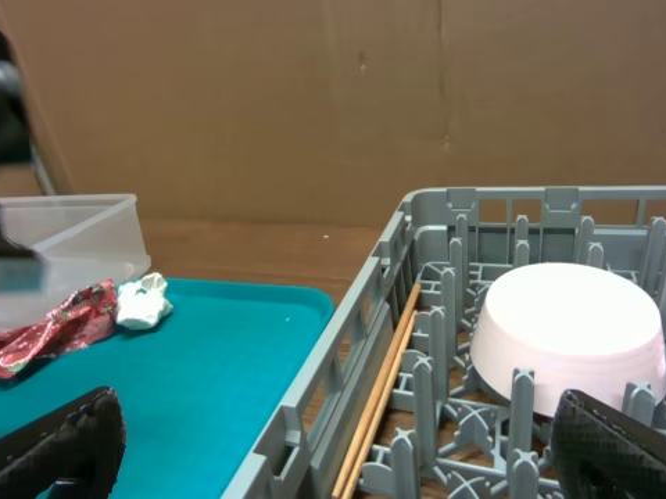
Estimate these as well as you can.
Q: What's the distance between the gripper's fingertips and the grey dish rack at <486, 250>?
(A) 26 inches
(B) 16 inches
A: (B) 16 inches
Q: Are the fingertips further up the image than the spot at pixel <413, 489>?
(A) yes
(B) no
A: (A) yes
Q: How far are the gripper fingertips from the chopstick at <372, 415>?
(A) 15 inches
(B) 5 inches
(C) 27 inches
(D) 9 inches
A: (D) 9 inches
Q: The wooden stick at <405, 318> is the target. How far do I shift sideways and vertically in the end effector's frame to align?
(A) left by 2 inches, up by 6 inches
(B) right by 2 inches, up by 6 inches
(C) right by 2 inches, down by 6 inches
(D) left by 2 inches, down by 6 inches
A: (C) right by 2 inches, down by 6 inches
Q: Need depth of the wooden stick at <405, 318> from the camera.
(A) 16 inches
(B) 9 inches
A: (A) 16 inches
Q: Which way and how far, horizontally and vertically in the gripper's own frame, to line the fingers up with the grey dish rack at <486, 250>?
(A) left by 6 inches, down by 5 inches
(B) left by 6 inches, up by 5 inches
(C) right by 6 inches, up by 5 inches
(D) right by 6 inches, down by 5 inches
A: (D) right by 6 inches, down by 5 inches
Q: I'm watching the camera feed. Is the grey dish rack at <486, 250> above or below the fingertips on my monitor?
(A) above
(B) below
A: (A) above
